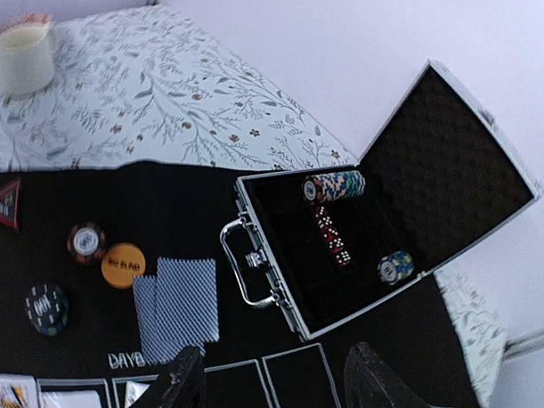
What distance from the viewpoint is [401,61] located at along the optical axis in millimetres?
397

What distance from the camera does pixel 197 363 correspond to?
0.083m

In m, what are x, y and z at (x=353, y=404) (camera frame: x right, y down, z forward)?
(0.026, 0.065, 0.081)

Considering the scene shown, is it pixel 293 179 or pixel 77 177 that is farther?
pixel 293 179

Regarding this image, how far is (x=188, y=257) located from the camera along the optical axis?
0.314 metres

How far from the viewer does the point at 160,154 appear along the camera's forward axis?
1.261 feet

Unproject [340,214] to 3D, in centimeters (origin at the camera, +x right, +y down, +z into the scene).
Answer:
(9.5, 1.4, 41.4)

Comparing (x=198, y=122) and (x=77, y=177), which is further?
(x=198, y=122)

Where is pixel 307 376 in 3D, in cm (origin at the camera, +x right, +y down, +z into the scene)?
(3.8, 18.4, 28.7)

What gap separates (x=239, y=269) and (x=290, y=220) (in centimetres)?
9.9

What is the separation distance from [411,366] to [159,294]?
323 mm

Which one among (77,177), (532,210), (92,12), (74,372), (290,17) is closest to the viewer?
(74,372)

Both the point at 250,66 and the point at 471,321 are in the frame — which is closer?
the point at 471,321

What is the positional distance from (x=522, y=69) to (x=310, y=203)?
13.98 inches

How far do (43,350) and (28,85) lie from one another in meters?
0.380

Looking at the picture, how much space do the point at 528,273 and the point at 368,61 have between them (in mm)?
456

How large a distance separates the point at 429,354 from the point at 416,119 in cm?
31.9

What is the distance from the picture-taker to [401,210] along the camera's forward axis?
40.6 centimetres

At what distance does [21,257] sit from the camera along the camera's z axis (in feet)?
0.789

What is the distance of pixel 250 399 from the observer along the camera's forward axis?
0.834 ft

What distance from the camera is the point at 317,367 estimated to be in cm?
29.6

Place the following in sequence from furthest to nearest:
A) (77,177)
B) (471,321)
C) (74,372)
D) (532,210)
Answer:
(471,321) > (532,210) > (77,177) > (74,372)

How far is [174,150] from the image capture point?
1.301 ft
